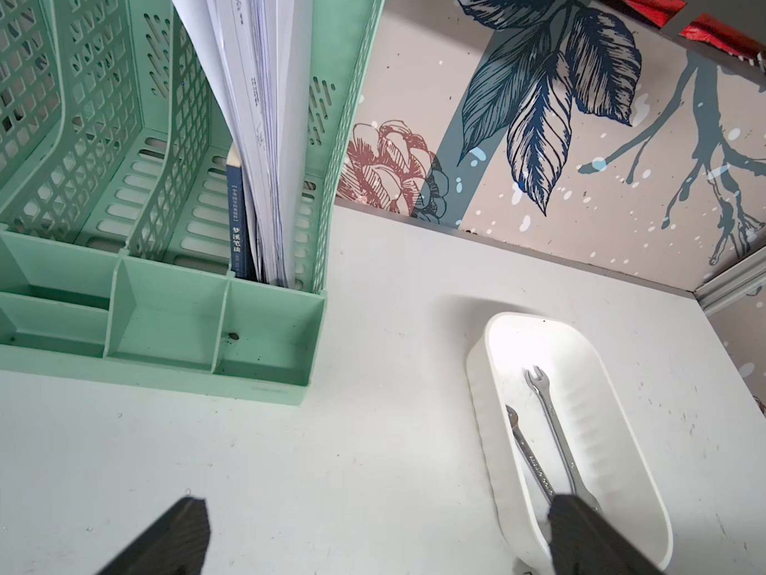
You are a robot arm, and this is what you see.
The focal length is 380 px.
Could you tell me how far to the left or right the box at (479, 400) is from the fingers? right 11.1 centimetres
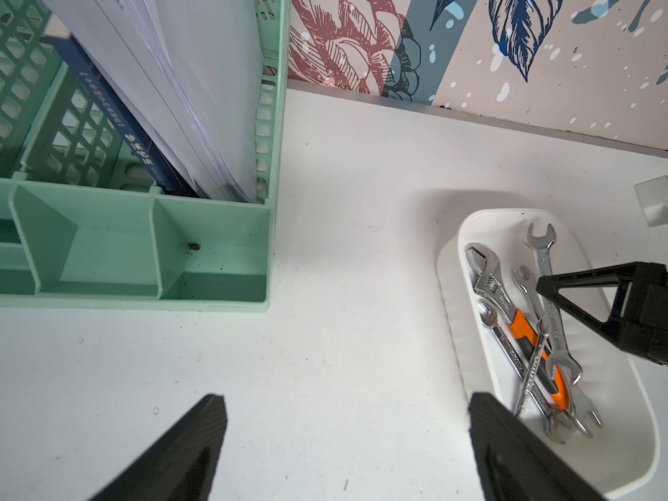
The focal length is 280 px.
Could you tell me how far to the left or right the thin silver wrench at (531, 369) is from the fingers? right 20.0 centimetres
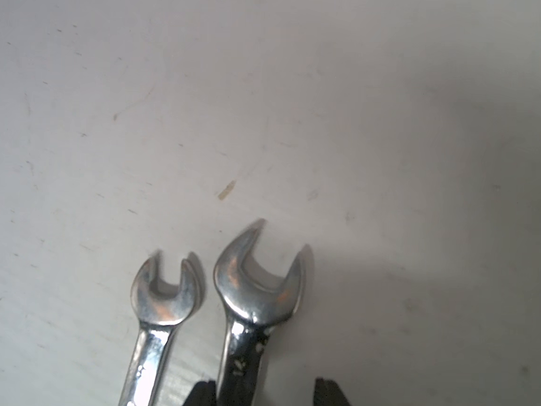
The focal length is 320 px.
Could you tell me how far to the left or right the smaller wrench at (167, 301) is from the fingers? left 3.1 centimetres
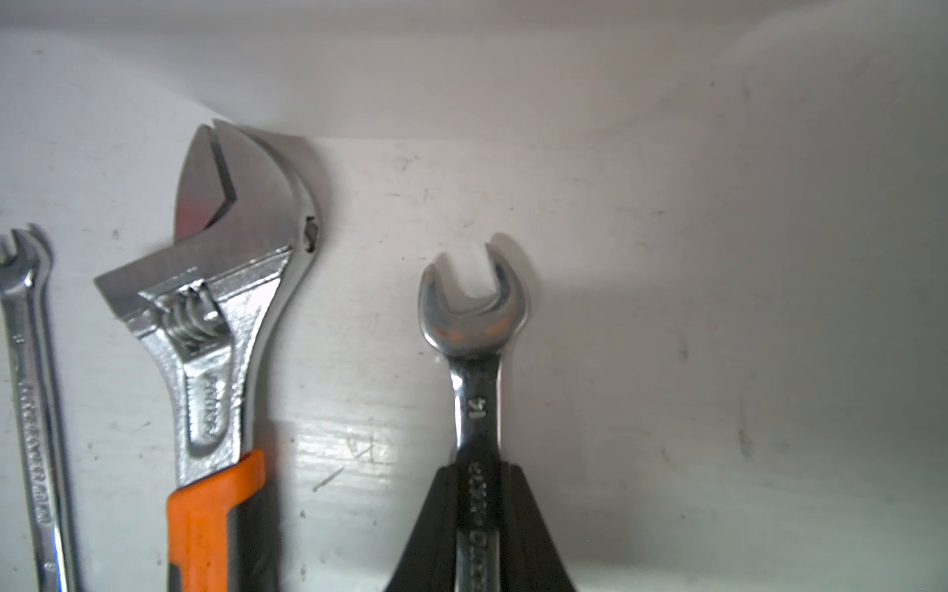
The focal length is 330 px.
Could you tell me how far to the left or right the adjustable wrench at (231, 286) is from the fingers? left 6.1 centimetres
